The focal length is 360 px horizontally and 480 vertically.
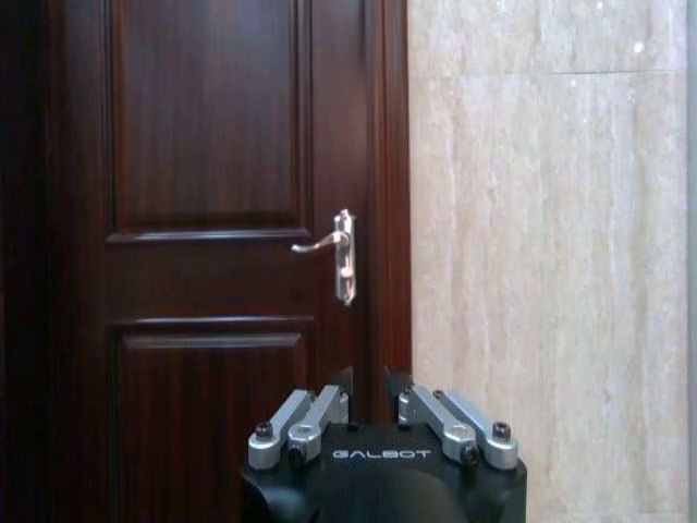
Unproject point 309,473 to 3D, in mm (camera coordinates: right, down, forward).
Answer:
(-14, 51, 115)

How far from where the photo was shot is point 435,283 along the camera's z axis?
0.64m

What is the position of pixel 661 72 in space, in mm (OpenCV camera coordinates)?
(557, -264, 630)

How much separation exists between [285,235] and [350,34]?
0.35m

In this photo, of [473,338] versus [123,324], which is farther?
[123,324]

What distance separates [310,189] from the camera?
0.74 metres

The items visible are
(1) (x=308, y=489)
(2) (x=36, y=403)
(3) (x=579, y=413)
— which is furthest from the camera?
(2) (x=36, y=403)

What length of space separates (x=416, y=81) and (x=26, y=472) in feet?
3.13

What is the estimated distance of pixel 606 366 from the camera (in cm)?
63.1

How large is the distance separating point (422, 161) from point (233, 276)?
42.5cm

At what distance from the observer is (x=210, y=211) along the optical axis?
751 mm

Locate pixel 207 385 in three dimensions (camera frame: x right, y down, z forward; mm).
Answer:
(-311, 188, 749)

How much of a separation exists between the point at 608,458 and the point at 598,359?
0.444ft

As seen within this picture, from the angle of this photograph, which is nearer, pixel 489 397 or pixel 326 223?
pixel 489 397

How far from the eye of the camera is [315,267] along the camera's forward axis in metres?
0.74

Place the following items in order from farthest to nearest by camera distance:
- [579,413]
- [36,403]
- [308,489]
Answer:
[36,403], [579,413], [308,489]

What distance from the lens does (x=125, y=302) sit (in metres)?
0.76

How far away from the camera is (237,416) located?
74.7 centimetres

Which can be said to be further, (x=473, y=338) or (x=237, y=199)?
(x=237, y=199)

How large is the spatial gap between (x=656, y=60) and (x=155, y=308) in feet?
3.41

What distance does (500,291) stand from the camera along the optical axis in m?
0.64

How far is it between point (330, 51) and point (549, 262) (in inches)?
21.12

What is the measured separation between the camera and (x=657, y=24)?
0.63 metres
